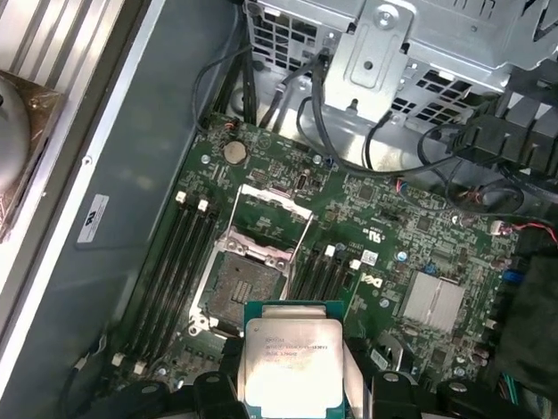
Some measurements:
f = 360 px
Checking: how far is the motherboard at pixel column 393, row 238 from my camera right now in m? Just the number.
0.316

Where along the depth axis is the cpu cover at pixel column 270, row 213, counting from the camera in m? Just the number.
0.317

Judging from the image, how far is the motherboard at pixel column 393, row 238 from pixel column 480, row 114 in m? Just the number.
0.120

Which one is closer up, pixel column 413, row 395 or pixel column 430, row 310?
pixel column 413, row 395

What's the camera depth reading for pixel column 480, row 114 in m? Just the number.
0.262

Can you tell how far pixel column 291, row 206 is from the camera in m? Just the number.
0.316

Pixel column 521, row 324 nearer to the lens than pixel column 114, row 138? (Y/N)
N

